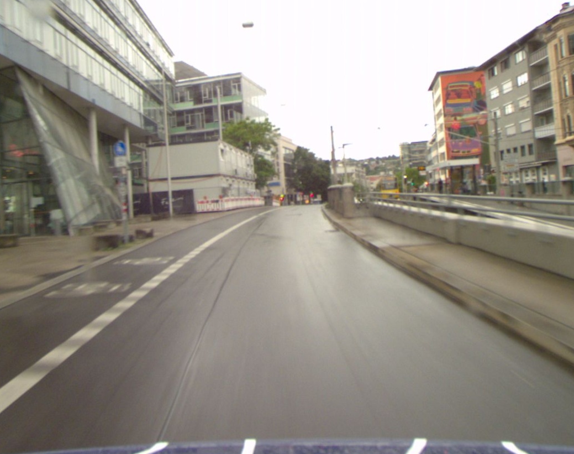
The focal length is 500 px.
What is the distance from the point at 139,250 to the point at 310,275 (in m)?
6.42

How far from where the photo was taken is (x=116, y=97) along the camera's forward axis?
1353 inches

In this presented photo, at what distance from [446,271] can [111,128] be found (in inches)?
1467

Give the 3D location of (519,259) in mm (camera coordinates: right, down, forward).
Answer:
(3426, 465, 7896)

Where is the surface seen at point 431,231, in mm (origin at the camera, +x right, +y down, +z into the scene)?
(3356, 91, 12368)

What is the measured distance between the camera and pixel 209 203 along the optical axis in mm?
39874

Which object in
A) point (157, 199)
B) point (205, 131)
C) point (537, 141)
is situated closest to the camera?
point (157, 199)

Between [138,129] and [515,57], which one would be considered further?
[515,57]

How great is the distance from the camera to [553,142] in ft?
186

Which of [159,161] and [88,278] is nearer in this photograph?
[88,278]

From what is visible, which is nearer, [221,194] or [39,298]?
[39,298]

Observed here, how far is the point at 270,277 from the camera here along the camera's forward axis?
29.9 ft

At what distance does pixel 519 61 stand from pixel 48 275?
203 feet

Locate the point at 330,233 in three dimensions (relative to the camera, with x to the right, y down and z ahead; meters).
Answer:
(1.34, 0.18, 16.96)

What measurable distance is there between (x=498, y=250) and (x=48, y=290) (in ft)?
25.2

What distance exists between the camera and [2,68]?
21323 millimetres

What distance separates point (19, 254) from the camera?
14236 mm

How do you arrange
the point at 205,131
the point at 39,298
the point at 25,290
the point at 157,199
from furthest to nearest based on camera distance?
the point at 205,131, the point at 157,199, the point at 25,290, the point at 39,298

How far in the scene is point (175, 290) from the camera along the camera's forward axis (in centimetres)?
843

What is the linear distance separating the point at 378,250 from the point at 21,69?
19325mm

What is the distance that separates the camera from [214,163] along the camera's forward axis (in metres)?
39.8

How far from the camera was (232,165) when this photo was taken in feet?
144

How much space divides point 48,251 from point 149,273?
20.5ft
